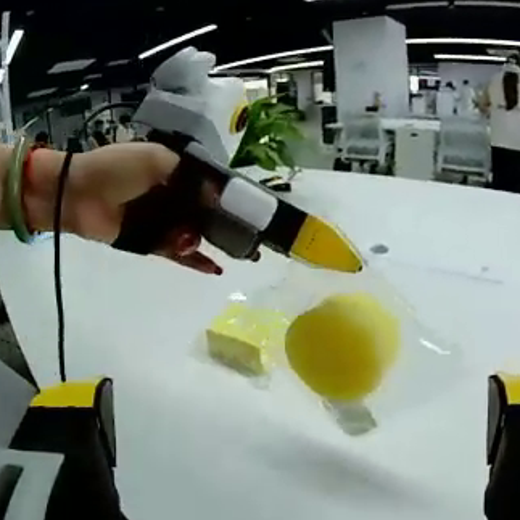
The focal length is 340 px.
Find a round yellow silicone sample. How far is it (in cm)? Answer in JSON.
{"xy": [342, 343], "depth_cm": 20.6}
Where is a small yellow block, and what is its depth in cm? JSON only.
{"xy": [242, 335], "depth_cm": 38.1}
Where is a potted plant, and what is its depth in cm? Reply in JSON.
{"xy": [266, 134], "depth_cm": 86.5}
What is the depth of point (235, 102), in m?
0.226
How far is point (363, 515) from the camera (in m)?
0.201
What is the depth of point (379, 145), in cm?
335.4
